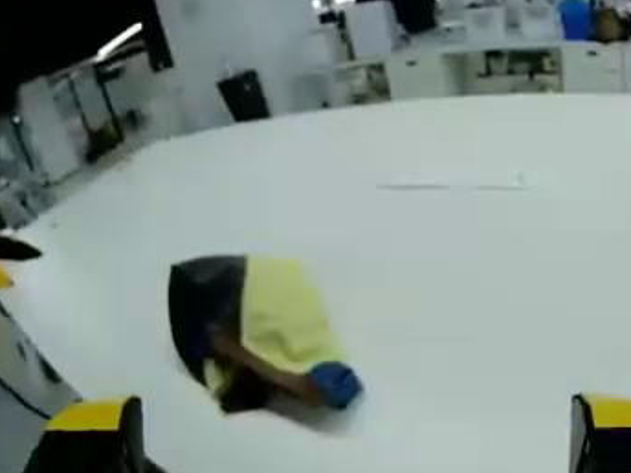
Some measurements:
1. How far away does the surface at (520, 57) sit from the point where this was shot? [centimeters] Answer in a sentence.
The estimated depth of the surface at (520, 57) from the camera is 379.4 centimeters.
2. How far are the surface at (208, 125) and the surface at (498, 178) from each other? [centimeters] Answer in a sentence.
The distance separating the surface at (208, 125) and the surface at (498, 178) is roughly 331.4 centimeters.
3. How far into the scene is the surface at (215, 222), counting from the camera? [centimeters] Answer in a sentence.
The surface at (215, 222) is at a depth of 79.2 centimeters.
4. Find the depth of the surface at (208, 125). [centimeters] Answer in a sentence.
Along the camera's viewing axis, the surface at (208, 125) is 349.0 centimeters out.
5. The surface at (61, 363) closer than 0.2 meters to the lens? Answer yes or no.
No.
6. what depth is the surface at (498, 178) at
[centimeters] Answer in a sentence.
The depth of the surface at (498, 178) is 60.6 centimeters.
